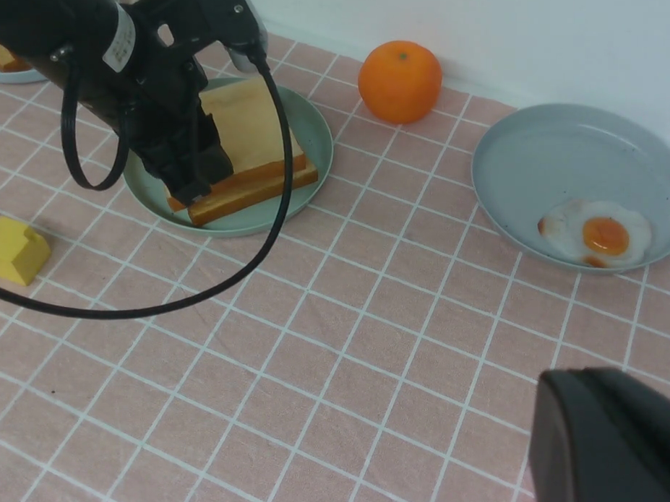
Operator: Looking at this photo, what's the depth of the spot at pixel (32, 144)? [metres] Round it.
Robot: From the viewpoint of this photo, the spot at pixel (32, 144) is 0.61 metres away.
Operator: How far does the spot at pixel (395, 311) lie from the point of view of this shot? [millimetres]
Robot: The estimated depth of the spot at pixel (395, 311) from the camera is 510 millimetres.
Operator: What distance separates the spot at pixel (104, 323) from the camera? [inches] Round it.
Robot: Measured from the camera, the spot at pixel (104, 323) is 20 inches away.
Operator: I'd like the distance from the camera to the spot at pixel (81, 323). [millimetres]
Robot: The z-distance from the camera to the spot at pixel (81, 323) is 498 millimetres.
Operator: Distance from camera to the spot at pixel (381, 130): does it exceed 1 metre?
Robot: No.
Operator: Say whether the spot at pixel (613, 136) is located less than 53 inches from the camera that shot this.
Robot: Yes.
